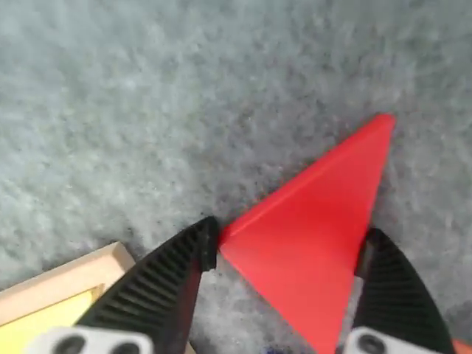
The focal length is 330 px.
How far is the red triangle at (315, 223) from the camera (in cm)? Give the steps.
Physical span: about 3.7 cm
Edge pixels: (254, 207), (363, 236)
Apparent span = sqrt((363 - 254)^2 + (236 - 207)^2) = 113 px
Distance = focal length * physical span / apparent span = 330 * 3.7 / 113 = 10.8 cm
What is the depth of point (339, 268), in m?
0.114
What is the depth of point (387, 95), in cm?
10.1
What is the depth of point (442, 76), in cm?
9.7
